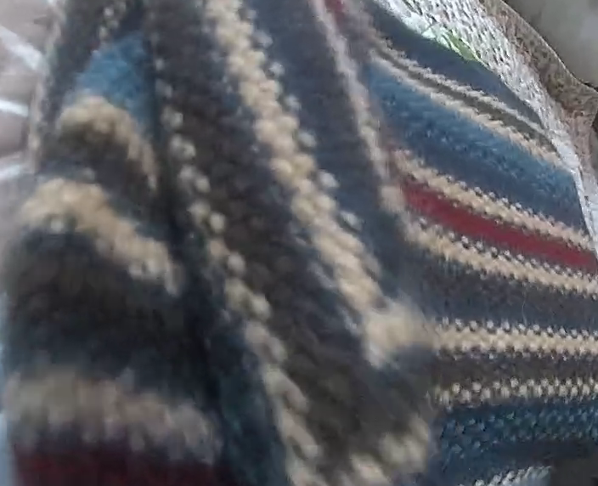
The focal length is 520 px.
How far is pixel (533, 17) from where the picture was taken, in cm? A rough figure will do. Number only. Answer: 68
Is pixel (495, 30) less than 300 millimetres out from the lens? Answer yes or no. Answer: No
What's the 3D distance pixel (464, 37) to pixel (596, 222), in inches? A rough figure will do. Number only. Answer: 14
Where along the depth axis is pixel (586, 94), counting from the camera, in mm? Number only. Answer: 711
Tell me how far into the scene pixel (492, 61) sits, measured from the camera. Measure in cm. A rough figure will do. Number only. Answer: 49
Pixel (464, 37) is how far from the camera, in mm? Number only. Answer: 464
